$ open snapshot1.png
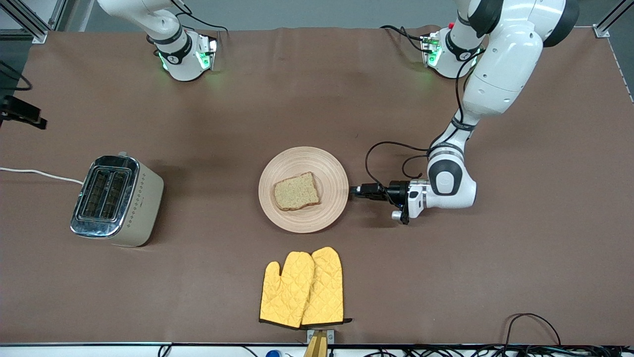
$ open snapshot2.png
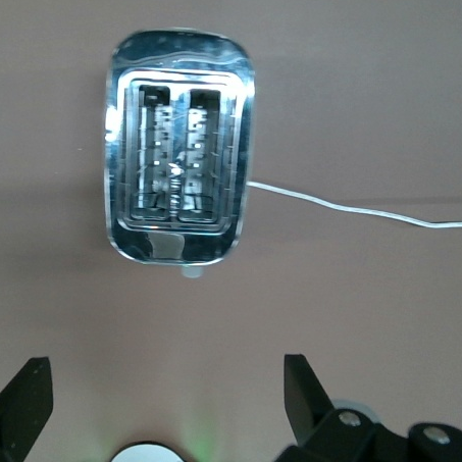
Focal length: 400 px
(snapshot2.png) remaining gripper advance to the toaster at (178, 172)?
approximately 26.9cm
